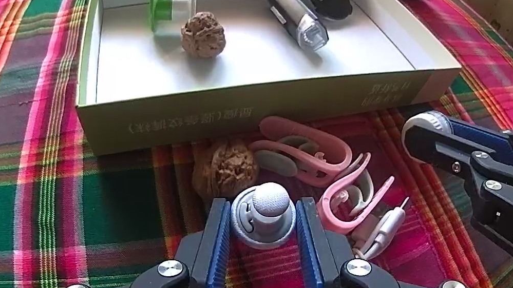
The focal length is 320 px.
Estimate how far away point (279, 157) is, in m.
0.145
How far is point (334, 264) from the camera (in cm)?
7.9
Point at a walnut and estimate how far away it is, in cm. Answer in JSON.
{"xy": [203, 34], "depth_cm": 17.6}
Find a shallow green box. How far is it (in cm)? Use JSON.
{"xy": [223, 103], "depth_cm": 14.1}
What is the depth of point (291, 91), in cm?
15.0
